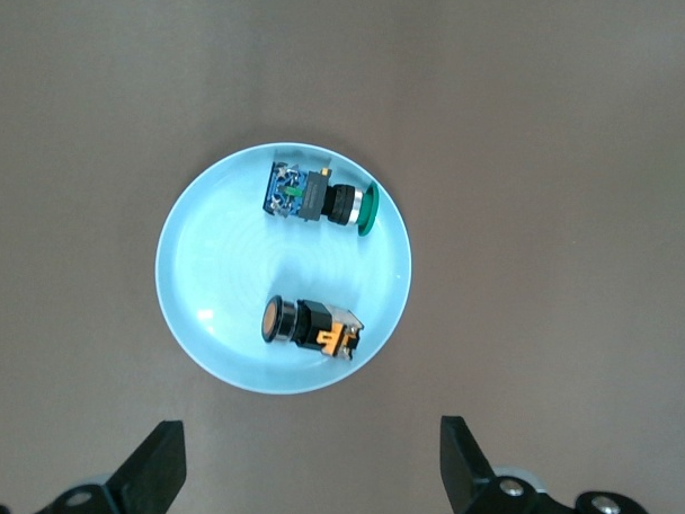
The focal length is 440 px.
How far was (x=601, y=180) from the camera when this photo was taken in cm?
38.4

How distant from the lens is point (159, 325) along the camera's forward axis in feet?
1.045

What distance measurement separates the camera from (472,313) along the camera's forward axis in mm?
376

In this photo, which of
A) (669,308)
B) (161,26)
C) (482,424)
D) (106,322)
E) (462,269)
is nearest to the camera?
(161,26)

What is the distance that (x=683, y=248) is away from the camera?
0.417 meters

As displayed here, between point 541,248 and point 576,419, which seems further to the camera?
point 576,419

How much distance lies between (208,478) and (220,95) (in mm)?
294

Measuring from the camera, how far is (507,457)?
1.340ft

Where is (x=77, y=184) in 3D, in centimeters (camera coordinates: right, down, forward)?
(-17.8, -4.9, 29.2)

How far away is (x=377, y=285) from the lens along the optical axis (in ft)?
1.149

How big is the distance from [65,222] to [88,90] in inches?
3.49

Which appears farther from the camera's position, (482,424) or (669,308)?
(669,308)

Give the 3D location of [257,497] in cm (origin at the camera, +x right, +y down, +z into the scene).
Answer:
(-7.1, 20.0, 35.7)

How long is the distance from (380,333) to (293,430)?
10.8 cm

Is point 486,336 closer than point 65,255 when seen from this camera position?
No

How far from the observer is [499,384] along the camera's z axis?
393mm

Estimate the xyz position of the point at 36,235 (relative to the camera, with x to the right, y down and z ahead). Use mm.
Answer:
(-206, -15, 291)

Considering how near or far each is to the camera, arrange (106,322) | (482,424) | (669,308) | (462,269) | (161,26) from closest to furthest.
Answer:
(161,26), (106,322), (462,269), (482,424), (669,308)

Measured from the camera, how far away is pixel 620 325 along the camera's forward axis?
1.358 feet

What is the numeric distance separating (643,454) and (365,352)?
339 millimetres

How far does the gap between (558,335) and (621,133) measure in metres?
0.187

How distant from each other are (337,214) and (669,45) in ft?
1.092

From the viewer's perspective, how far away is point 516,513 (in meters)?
0.094
